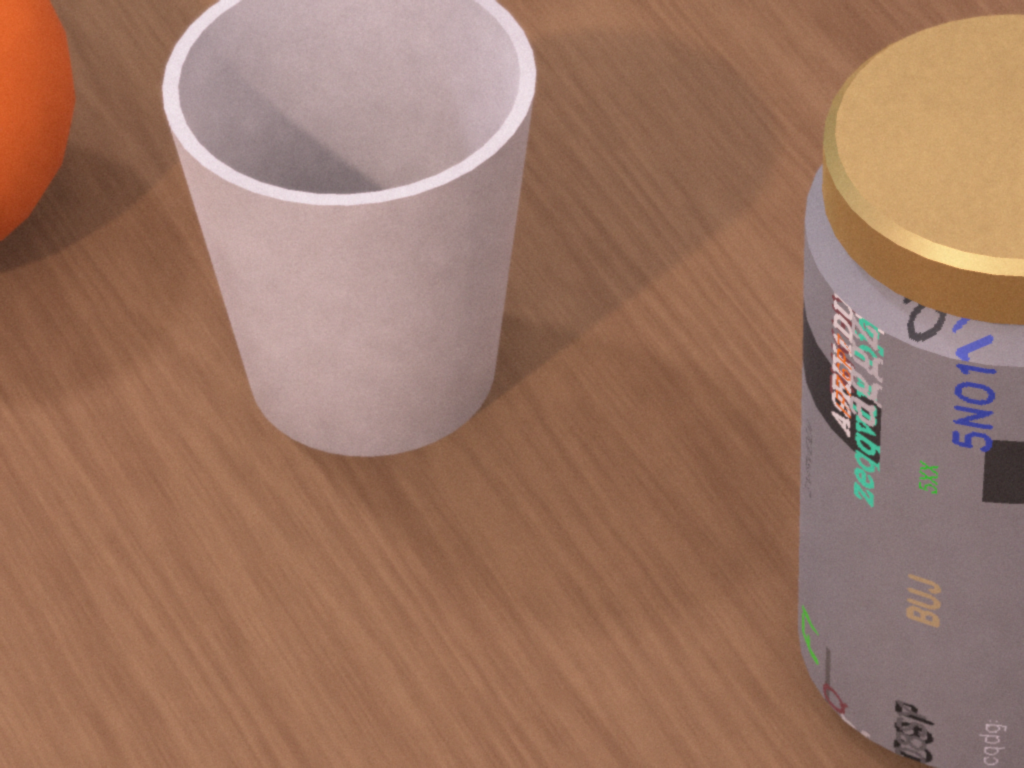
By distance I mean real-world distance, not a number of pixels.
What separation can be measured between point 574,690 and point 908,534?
0.091 metres

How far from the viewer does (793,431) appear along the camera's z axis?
0.875 meters

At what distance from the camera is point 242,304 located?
0.852 metres

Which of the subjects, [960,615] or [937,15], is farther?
[937,15]

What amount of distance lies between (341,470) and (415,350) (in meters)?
0.036

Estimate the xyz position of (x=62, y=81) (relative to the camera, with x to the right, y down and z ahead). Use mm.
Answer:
(-92, -62, 894)

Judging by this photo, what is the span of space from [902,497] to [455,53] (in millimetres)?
156

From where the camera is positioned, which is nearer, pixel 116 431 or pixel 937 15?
pixel 116 431

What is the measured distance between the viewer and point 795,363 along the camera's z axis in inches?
35.00

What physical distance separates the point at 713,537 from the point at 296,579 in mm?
82

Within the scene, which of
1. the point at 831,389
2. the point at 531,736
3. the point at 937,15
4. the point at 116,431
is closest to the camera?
the point at 831,389

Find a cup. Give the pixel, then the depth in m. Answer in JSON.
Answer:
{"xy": [360, 272], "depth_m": 0.828}

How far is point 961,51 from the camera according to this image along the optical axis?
756mm

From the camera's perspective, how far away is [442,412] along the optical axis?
871 millimetres

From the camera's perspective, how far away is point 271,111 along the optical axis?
873 mm

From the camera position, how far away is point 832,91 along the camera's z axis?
0.948 metres

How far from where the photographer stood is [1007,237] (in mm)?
722

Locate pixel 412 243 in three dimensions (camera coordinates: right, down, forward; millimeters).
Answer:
(-19, -26, 824)
